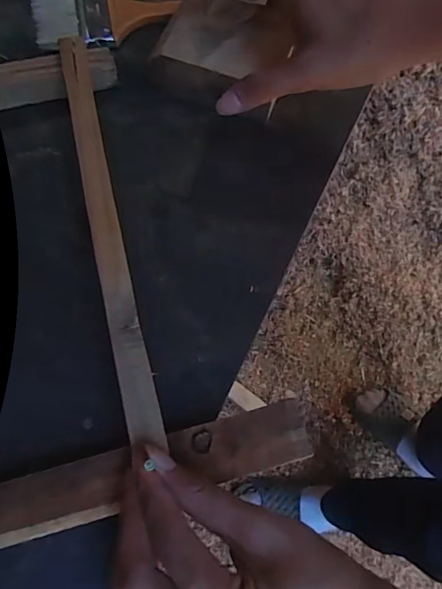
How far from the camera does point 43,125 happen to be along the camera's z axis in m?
0.37

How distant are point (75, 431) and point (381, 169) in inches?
38.73

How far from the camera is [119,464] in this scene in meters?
0.26

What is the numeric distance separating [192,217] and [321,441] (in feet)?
2.63

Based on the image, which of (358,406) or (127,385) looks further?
(358,406)

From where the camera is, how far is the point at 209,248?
1.109 feet

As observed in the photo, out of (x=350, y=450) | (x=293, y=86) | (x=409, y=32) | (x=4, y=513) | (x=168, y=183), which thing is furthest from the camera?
(x=350, y=450)

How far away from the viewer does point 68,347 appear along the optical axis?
0.31 m

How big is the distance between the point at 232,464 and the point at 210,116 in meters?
0.28

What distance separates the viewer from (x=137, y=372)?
26.8cm

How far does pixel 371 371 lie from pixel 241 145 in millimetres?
816

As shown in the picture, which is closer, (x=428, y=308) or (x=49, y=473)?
(x=49, y=473)

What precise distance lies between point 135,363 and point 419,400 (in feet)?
3.06

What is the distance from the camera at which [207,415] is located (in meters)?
0.29

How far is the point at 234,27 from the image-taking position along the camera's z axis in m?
0.38

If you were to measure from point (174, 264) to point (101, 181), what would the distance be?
0.08 m

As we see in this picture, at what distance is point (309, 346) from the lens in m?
1.07

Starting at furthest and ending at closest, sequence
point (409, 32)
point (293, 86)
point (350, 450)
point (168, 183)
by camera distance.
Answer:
point (350, 450), point (168, 183), point (293, 86), point (409, 32)

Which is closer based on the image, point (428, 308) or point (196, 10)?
point (196, 10)

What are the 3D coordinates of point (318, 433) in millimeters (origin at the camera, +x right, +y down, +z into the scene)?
(216, 309, 1012)

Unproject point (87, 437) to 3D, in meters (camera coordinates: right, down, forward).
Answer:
(-0.082, 0.088, 0.282)

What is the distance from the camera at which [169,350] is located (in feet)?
1.00

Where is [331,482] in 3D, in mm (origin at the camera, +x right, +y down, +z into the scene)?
(235, 398, 966)
